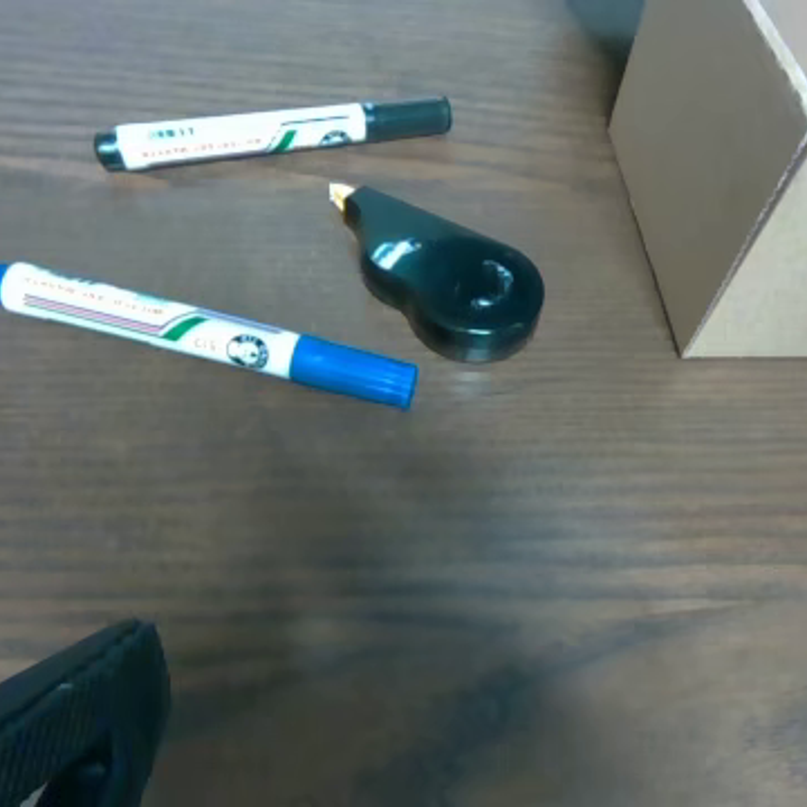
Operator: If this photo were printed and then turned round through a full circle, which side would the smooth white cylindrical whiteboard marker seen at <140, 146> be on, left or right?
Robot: Left
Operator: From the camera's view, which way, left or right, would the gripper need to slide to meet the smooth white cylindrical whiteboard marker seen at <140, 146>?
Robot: Left
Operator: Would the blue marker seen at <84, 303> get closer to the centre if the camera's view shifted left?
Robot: Yes
